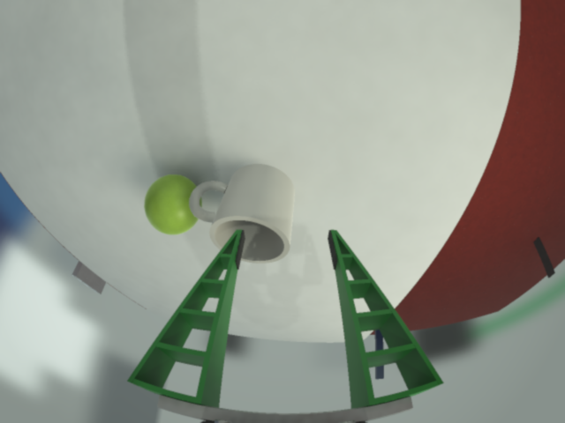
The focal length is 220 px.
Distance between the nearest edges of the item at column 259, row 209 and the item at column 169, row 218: 6 mm
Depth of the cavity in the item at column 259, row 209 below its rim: 65 mm
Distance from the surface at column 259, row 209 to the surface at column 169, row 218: 94 mm
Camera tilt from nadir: 48 degrees
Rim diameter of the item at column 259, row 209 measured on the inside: 64 mm
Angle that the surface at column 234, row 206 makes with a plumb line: 0 degrees
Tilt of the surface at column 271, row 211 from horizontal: 90 degrees
